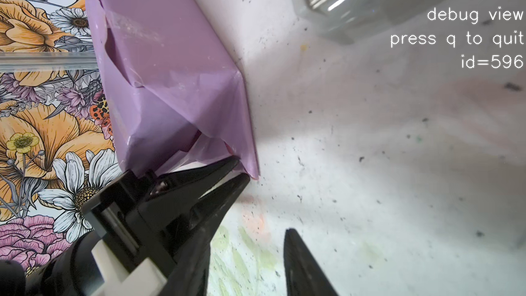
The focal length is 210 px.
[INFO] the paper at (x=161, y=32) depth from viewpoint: 0.15m
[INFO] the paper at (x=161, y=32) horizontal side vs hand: left
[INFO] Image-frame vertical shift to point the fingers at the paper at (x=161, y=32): up
